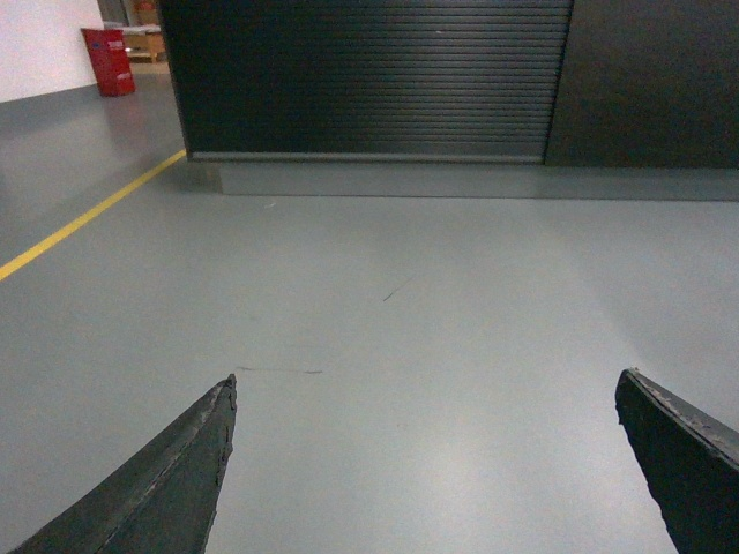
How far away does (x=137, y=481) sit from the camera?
7.2 cm

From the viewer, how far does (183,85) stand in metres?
1.645

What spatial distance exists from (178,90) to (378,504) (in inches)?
60.86

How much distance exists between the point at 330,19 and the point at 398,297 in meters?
0.971

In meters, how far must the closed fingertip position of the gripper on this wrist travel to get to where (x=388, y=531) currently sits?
0.679

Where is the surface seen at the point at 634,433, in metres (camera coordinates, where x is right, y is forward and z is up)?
(0.051, 0.091, -0.029)

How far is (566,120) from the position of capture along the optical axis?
5.333 ft

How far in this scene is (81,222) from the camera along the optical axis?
1.659 m

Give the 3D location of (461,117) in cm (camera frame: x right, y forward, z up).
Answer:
(29.3, 164.5, 60.3)

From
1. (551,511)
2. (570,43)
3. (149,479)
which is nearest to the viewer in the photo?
(149,479)

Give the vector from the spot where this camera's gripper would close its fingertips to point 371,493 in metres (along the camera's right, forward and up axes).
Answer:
(-0.021, 0.637, -0.308)

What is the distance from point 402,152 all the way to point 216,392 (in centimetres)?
171.0

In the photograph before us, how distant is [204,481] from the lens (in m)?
0.087

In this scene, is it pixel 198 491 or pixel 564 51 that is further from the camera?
pixel 564 51

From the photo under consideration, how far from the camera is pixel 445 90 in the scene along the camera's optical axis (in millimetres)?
1606

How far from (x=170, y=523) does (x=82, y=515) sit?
1.4cm

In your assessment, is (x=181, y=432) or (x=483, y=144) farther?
(x=483, y=144)

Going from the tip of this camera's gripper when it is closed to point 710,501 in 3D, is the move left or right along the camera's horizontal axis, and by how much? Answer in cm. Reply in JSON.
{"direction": "right", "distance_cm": 4.3}

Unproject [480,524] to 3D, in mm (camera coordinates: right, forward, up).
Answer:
(154, 698, -361)

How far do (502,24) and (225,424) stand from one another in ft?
5.620

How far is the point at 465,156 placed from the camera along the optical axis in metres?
1.715

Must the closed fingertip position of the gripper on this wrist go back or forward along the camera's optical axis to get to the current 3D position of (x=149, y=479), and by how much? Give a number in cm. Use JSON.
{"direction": "back", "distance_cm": 2.9}

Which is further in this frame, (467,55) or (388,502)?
(467,55)

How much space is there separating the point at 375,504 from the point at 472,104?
4.510 feet

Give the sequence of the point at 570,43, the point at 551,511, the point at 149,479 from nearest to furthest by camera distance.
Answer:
1. the point at 149,479
2. the point at 551,511
3. the point at 570,43

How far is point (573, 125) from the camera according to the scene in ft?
5.352

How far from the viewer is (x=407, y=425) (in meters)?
0.857
